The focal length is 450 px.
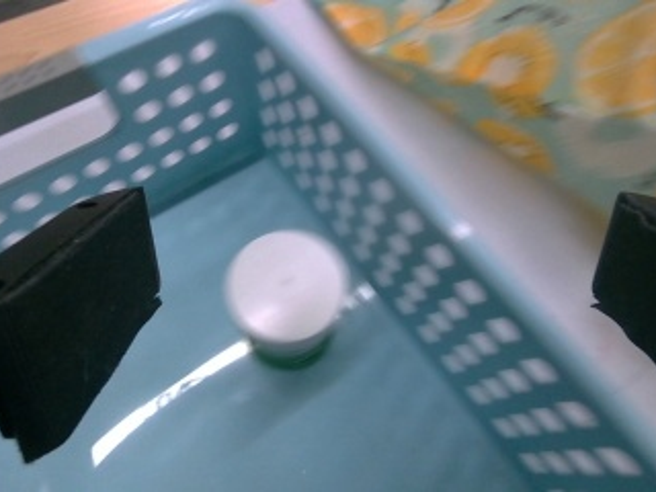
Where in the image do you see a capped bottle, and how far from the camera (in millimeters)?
(285, 298), 150 millimeters

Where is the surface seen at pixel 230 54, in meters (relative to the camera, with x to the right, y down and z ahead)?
(-0.041, -0.080, 0.188)

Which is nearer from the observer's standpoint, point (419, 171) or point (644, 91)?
point (644, 91)

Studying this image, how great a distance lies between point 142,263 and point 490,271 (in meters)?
0.094

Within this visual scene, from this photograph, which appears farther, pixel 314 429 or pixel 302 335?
pixel 314 429

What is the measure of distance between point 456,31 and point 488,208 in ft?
0.320

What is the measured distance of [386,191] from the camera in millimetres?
152

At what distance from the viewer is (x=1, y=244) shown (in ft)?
0.637

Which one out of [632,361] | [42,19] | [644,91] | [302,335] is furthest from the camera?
[42,19]

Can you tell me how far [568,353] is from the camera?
0.119 meters

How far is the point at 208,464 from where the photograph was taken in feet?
0.585

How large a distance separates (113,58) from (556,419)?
0.643 ft

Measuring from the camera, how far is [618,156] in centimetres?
18.5

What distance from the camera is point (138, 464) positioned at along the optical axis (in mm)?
179

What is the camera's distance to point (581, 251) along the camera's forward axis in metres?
0.221

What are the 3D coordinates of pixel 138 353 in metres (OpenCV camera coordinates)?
(-0.082, 0.047, 0.197)

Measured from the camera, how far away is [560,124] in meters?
0.196
